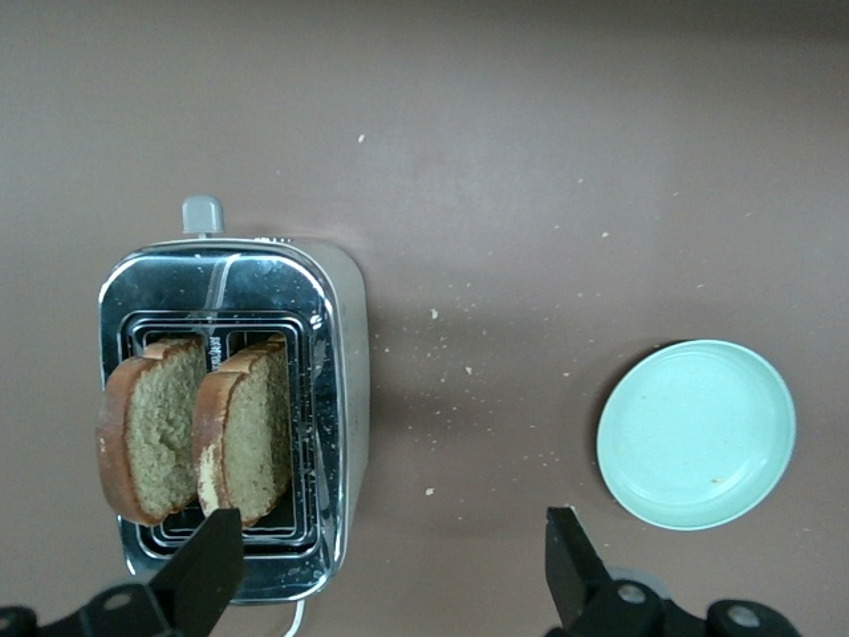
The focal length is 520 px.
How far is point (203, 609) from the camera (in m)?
0.124
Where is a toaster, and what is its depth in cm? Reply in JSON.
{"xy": [234, 292], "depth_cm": 31.2}
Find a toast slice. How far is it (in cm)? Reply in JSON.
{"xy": [149, 483], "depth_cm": 29.5}
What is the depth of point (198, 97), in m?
0.466
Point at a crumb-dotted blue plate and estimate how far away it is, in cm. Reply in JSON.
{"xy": [697, 427], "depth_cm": 52.3}
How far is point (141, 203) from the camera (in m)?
0.480
